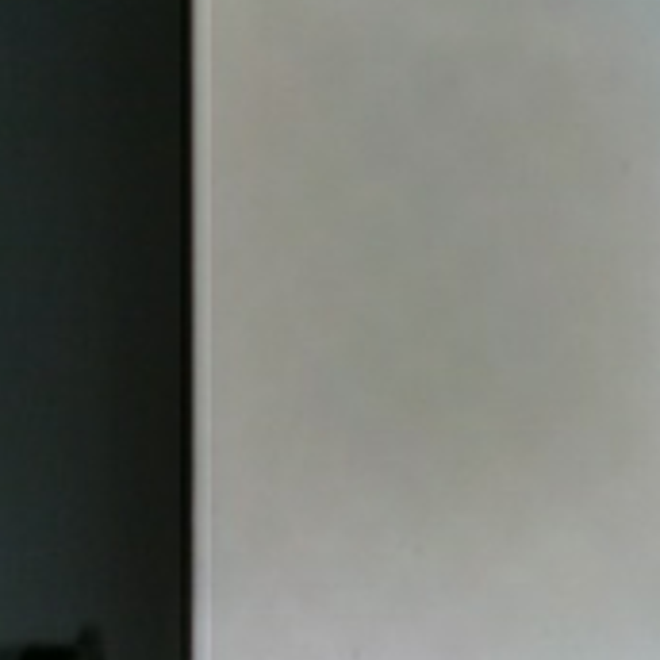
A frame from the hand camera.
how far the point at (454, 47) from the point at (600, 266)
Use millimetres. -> 21 mm
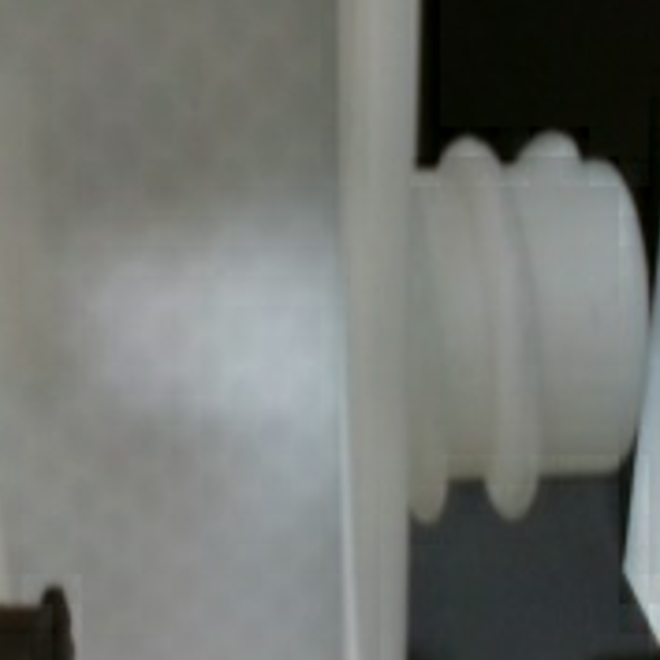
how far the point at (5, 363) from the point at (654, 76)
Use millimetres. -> 106 mm
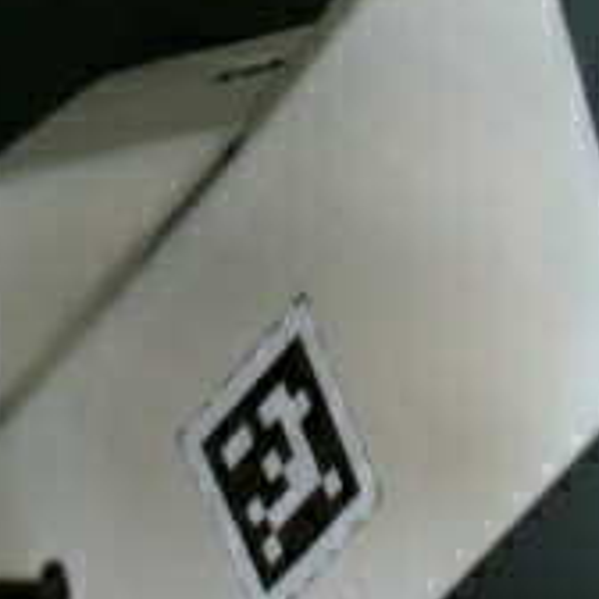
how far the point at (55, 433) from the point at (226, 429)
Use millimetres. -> 26 mm
